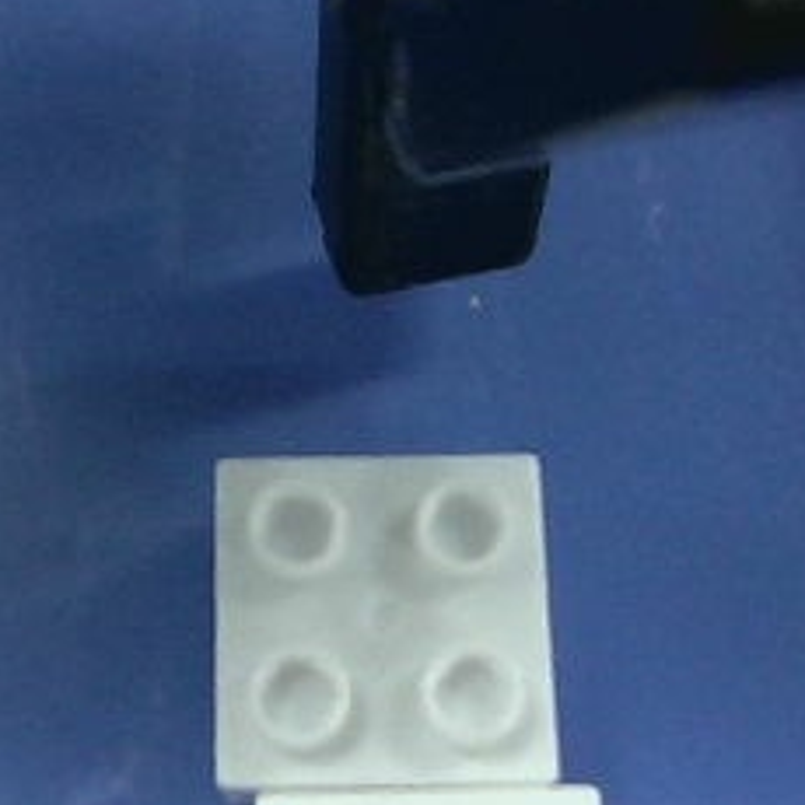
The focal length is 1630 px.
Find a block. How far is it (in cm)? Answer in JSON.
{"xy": [383, 586], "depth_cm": 15.6}
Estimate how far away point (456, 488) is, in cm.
15.9
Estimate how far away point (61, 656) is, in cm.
17.5
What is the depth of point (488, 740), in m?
0.148
